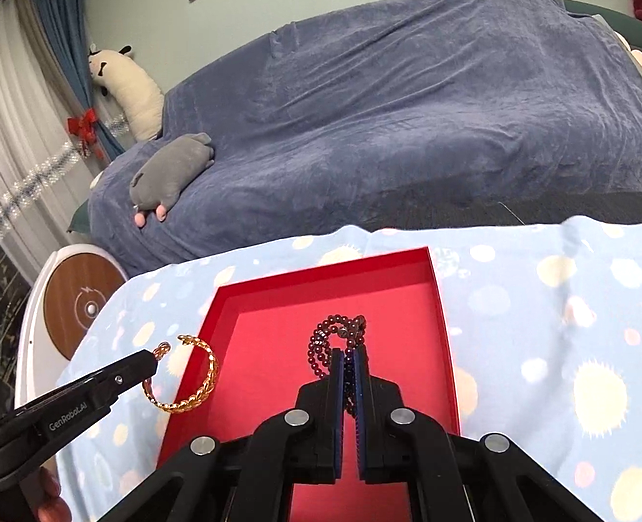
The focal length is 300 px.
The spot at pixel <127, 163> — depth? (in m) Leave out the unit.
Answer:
1.166
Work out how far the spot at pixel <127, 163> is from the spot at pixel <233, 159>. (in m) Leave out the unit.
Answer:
0.553
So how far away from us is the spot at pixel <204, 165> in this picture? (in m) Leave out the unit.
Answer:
1.211
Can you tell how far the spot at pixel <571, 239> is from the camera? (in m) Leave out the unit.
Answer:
0.256
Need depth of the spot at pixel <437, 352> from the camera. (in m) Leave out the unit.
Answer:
0.237
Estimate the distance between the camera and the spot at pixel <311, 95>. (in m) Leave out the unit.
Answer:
1.063
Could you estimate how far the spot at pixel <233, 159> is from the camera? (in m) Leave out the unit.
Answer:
1.180
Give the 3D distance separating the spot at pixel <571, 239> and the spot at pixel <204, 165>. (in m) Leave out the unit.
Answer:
1.302
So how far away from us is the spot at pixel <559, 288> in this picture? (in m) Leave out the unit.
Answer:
0.227
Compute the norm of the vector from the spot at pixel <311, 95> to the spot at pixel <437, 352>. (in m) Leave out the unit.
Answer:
1.110
